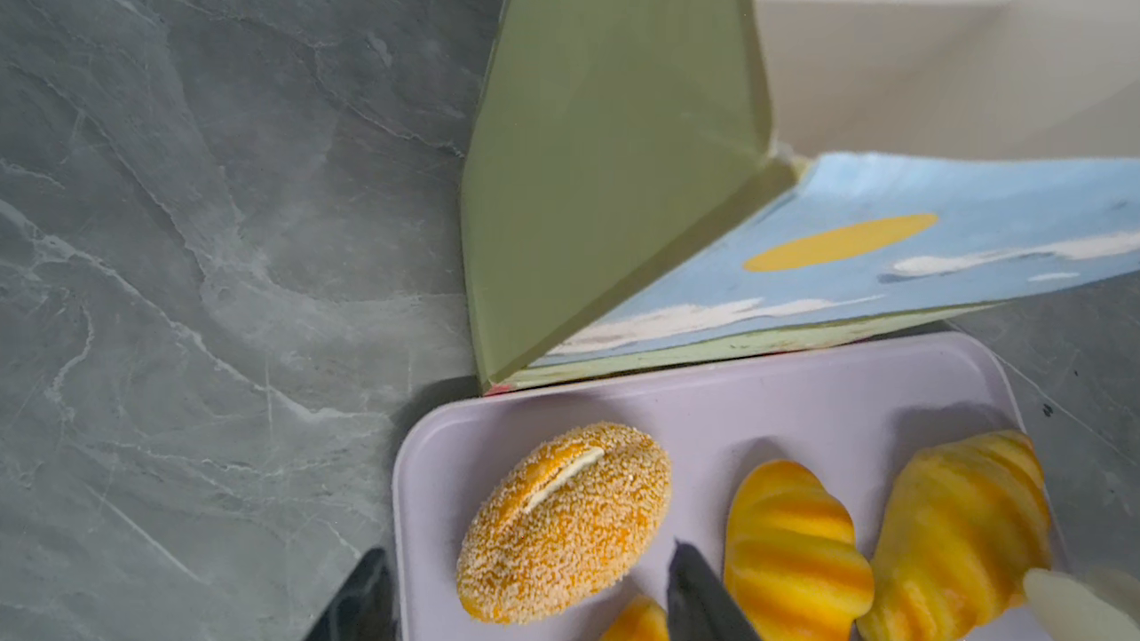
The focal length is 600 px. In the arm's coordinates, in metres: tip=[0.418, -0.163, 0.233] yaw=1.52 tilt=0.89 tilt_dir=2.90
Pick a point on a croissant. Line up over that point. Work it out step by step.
Croissant: pixel (963, 535)
Going straight down, the gripper lands at: (429, 536)
Error right in the picture ≈ 0.268 m
Error up in the picture ≈ -0.003 m
Picture right, in the arm's axes = (cos(yaw), sin(yaw)) = (cos(1.52), sin(1.52)) = (0.051, 0.999)
Picture up, in the arm's axes = (-sin(yaw), cos(yaw)) = (-0.999, 0.051)
Move = error right × picture right + error up × picture up = 0.268 × (0.051, 0.999) + (-0.003) × (-0.999, 0.051) = (0.017, 0.268) m
Goal = tip + move = (0.418, -0.163) + (0.017, 0.268) = (0.435, 0.105) m
Length of the move = √(0.017² + 0.268²) = 0.269 m
Lined up before moving (within 0.02 m)? 0.269 ≥ 0.02, so no
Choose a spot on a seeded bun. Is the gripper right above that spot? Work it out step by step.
Seeded bun: pixel (566, 525)
Going straight down, the gripper lands at: (429, 536)
Error right in the picture ≈ 0.054 m
Error up in the picture ≈ 0.005 m
Picture right, in the arm's axes = (cos(yaw), sin(yaw)) = (cos(1.52), sin(1.52)) = (0.051, 0.999)
Picture up, in the arm's axes = (-sin(yaw), cos(yaw)) = (-0.999, 0.051)
Move = error right × picture right + error up × picture up = 0.054 × (0.051, 0.999) + 0.005 × (-0.999, 0.051) = (-0.002, 0.054) m
Goal = tip + move = (0.418, -0.163) + (-0.002, 0.054) = (0.416, -0.109) m
Length of the move = √((-0.002)² + 0.054²) = 0.054 m
Lined up (within 0.02 m)? 0.054 ≥ 0.02, so no
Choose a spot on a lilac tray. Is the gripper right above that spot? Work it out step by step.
Lilac tray: pixel (839, 409)
Going straight down, the gripper lands at: (429, 536)
Error right in the picture ≈ 0.238 m
Error up in the picture ≈ 0.060 m
Picture right, in the arm's axes = (cos(yaw), sin(yaw)) = (cos(1.52), sin(1.52)) = (0.051, 0.999)
Picture up, in the arm's axes = (-sin(yaw), cos(yaw)) = (-0.999, 0.051)
Move = error right × picture right + error up × picture up = 0.238 × (0.051, 0.999) + 0.060 × (-0.999, 0.051) = (-0.048, 0.241) m
Goal = tip + move = (0.418, -0.163) + (-0.048, 0.241) = (0.370, 0.078) m
Length of the move = √((-0.048)² + 0.241²) = 0.246 m
Lined up (within 0.02 m)? 0.246 ≥ 0.02, so no
